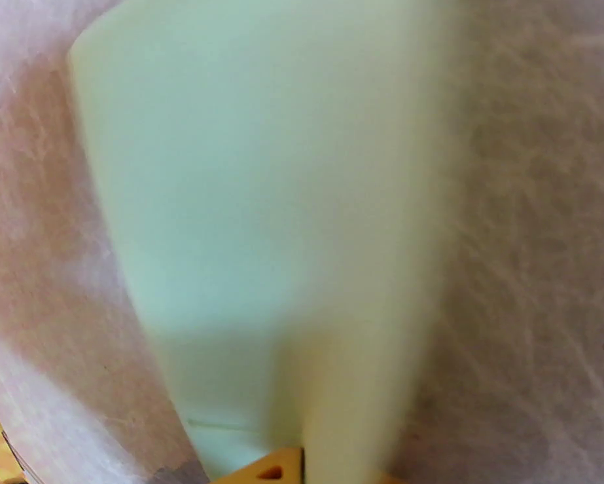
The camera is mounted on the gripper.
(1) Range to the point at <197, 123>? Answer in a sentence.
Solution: Along the camera's viewing axis, the point at <197, 123> is 3.2 inches out.
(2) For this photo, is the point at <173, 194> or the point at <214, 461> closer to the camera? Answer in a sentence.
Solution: Checking the point at <173, 194> against the point at <214, 461>, the one with less depth is the point at <173, 194>.
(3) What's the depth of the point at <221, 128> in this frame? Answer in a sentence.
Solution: The distance from the camera to the point at <221, 128> is 3.1 inches.
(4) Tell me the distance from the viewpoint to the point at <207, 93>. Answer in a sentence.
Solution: Looking through the camera, the point at <207, 93> is about 3.1 inches away.
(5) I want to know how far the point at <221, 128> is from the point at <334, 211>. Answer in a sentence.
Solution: Between the point at <221, 128> and the point at <334, 211>, the distance is 1.1 inches.
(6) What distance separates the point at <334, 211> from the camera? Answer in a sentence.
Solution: The distance between the lens and the point at <334, 211> is 2.8 inches.
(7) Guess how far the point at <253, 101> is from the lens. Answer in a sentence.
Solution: The point at <253, 101> appears at a camera distance of 2.9 inches.
